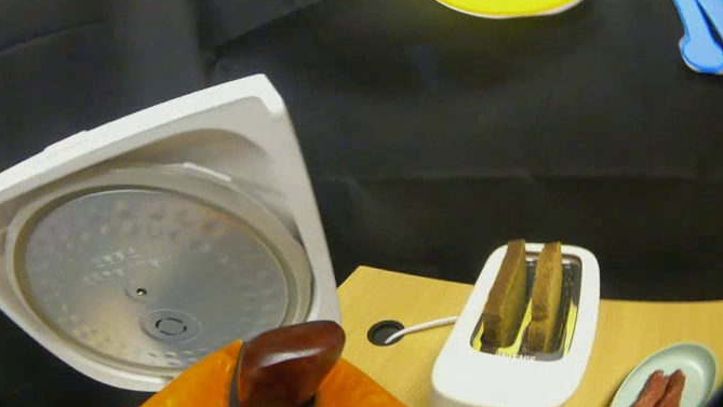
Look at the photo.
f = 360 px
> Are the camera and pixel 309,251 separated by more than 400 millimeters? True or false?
false
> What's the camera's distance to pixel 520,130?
466 millimeters
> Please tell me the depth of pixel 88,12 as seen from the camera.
478 millimeters
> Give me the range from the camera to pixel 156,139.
114 millimeters
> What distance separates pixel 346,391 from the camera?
94 millimeters
